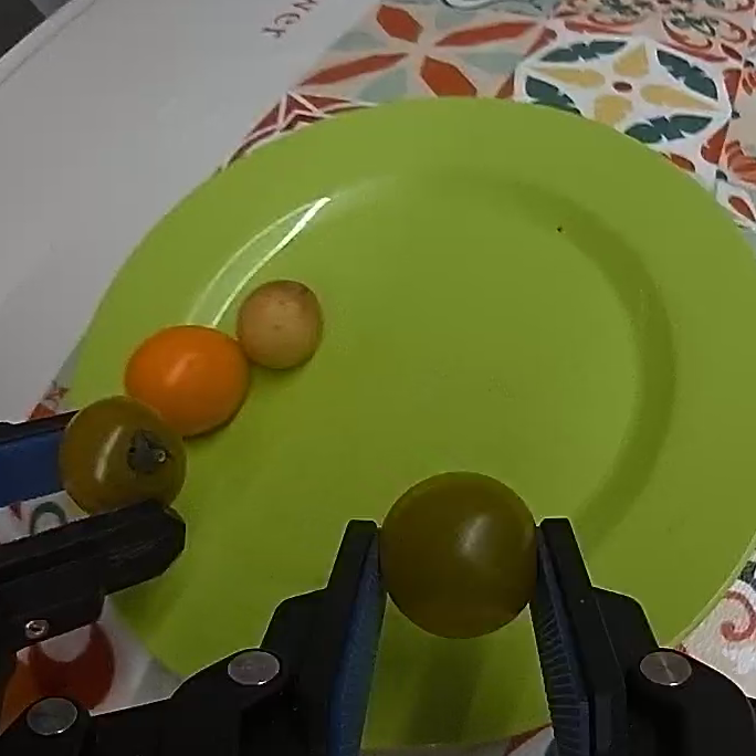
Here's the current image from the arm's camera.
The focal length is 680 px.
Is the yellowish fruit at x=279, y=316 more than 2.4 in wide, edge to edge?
No
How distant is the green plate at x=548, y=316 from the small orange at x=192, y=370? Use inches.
About 4.2 in
